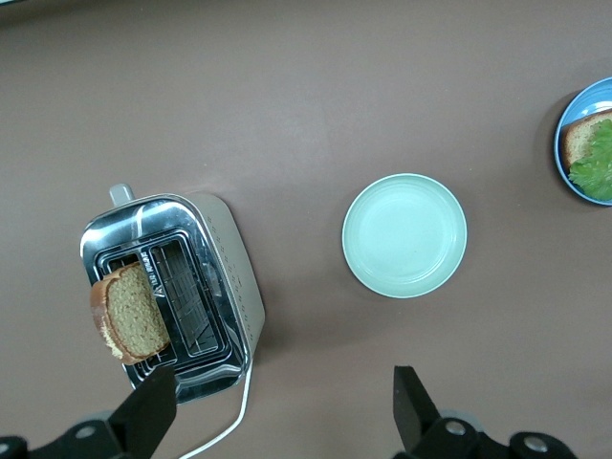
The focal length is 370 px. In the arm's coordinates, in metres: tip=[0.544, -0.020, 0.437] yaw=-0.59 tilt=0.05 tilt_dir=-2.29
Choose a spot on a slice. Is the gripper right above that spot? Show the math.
Slice: pixel (128, 319)
Spot straight below the gripper: (304, 234)
Error right in the image ~ -0.191 m
Error up in the image ~ -0.060 m
Image right, in the arm's axes = (cos(yaw), sin(yaw)) = (cos(-0.59), sin(-0.59)) = (0.831, -0.556)
Image up, in the arm's axes = (-sin(yaw), cos(yaw)) = (0.556, 0.831)
Move = error right * image right + error up * image up = -0.191 * (0.831, -0.556) + (-0.060) * (0.556, 0.831) = (-0.192, 0.056) m
New position = tip + move = (0.544, -0.020) + (-0.192, 0.056) = (0.352, 0.036) m
Length of the move = sqrt((-0.192)**2 + 0.056**2) = 0.200 m
Lined up (within 0.02 m)? 0.200 >= 0.02, so no
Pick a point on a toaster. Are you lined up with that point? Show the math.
Toaster: pixel (184, 239)
Spot straight below the gripper: (304, 234)
Error right in the image ~ -0.134 m
Error up in the image ~ 0.022 m
Image right, in the arm's axes = (cos(yaw), sin(yaw)) = (cos(-0.59), sin(-0.59)) = (0.831, -0.556)
Image up, in the arm's axes = (-sin(yaw), cos(yaw)) = (0.556, 0.831)
Move = error right * image right + error up * image up = -0.134 * (0.831, -0.556) + 0.022 * (0.556, 0.831) = (-0.099, 0.093) m
New position = tip + move = (0.544, -0.020) + (-0.099, 0.093) = (0.445, 0.073) m
Length of the move = sqrt((-0.099)**2 + 0.093**2) = 0.136 m
Lined up (within 0.02 m)? 0.136 >= 0.02, so no
